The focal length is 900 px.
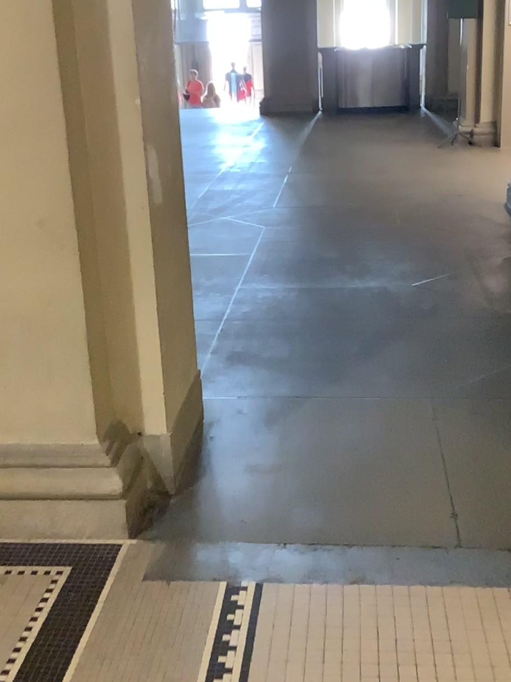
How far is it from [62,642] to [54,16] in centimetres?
168

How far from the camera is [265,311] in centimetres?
475

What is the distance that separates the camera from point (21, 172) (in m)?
2.49

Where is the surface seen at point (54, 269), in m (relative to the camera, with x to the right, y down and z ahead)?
(-0.58, -0.21, 2.61)

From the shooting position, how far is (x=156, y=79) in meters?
2.89

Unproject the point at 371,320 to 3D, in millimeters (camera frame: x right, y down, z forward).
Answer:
(594, -106, 4600)

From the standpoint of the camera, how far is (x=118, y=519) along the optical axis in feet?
9.06

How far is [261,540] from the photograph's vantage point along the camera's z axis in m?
2.77

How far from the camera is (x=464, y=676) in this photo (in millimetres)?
2159

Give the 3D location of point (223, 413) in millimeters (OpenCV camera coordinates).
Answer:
(-126, 287, 3628)

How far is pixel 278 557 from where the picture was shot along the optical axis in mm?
2674

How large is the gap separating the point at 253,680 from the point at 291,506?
805mm

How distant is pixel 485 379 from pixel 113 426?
1716 millimetres

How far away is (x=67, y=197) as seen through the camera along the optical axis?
2.62 metres

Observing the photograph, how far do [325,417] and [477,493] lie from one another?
0.78 m

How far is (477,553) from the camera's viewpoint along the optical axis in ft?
8.63

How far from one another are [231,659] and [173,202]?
147cm
